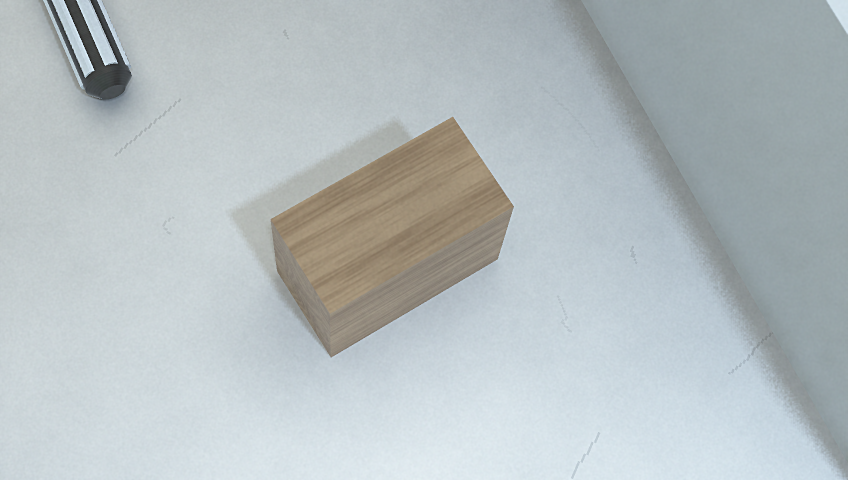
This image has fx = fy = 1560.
In this picture, how far from the camera is the block in millimetres? Reply in plain English.
About 379 millimetres from the camera.

How much jaw opening does the block require in millimetres? Reply in plain English.
Somewhere near 62 millimetres.

